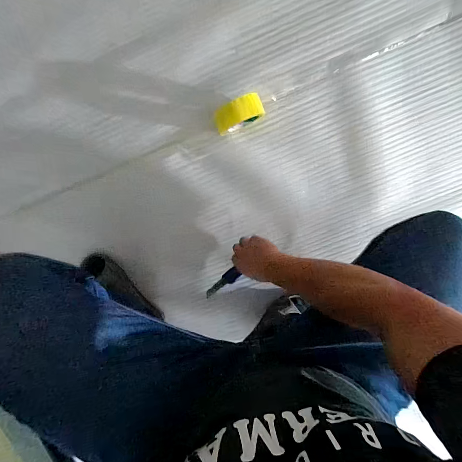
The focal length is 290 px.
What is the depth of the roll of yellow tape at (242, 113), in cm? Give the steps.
Endpoints: (215, 125), (262, 102)
True span ≈ 11.2 cm
Span in the image = √((262 − 215)² + (125 − 102)²) = 52 px
Depth = focal length × true span ÷ span in the image = 290 × 11.2 ÷ 52 = 62.5 cm
